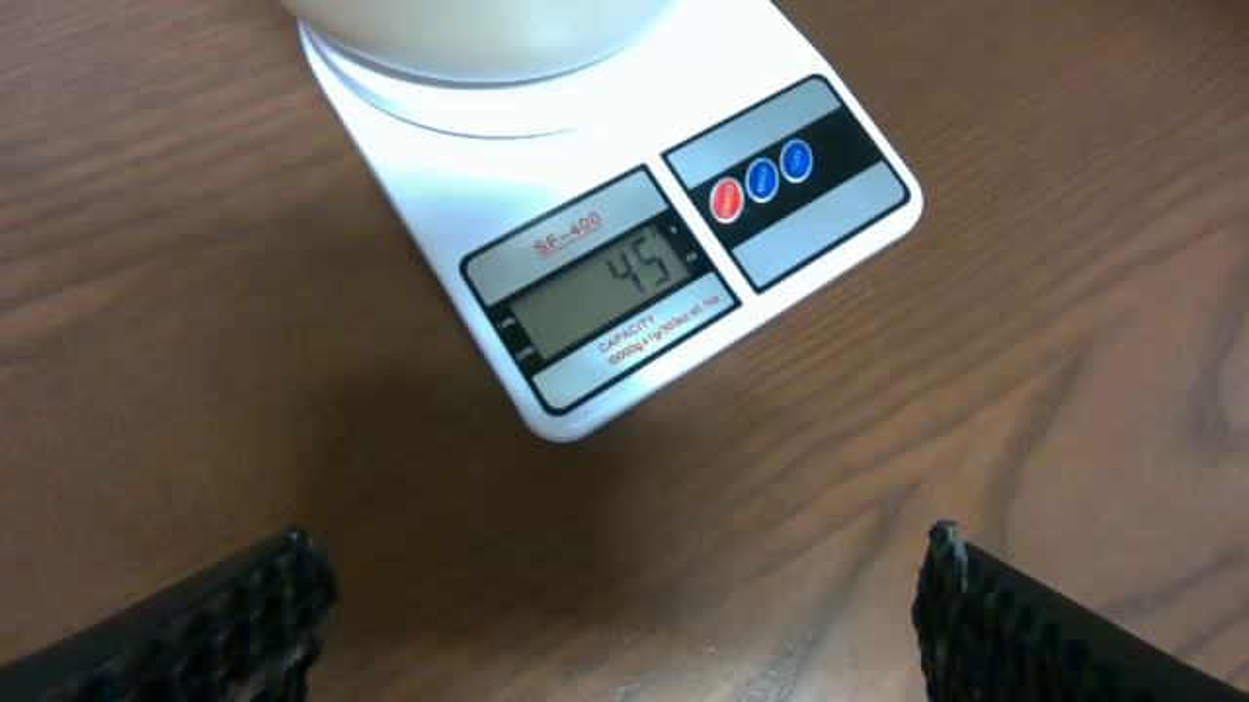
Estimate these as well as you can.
- How far is the scale at (639, 195) away from the display at (635, 270)?
A. 12 mm
B. 25 mm
- B. 25 mm
- Camera-to-display at (635, 270) range?
A. 268 mm
B. 376 mm
C. 191 mm
- C. 191 mm
- Could you tell me how long the display at (635, 270) is in the real world?
A. 51 mm
B. 25 mm
- A. 51 mm
- I want to know how far the scale is from the camera.
A. 197 mm
B. 50 mm
C. 99 mm
- A. 197 mm
- How wide must the gripper open to fit around the display at (635, 270)?
A. 19 mm
B. 38 mm
- A. 19 mm
